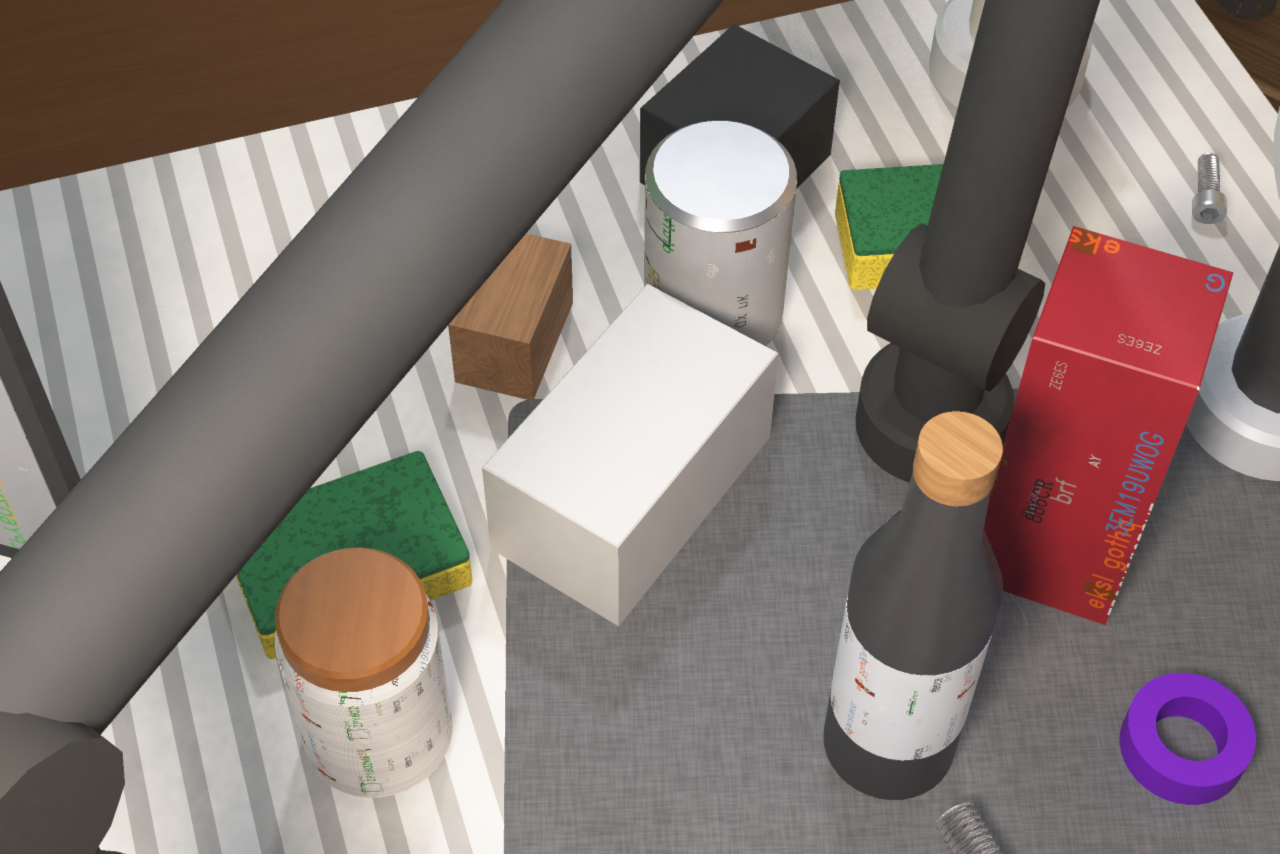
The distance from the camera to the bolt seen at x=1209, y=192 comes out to 1.052 metres.
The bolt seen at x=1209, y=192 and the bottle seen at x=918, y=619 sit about 0.424 metres from each other.
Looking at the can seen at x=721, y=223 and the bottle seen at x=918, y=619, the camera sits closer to the bottle.
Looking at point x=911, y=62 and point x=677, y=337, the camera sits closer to point x=677, y=337.
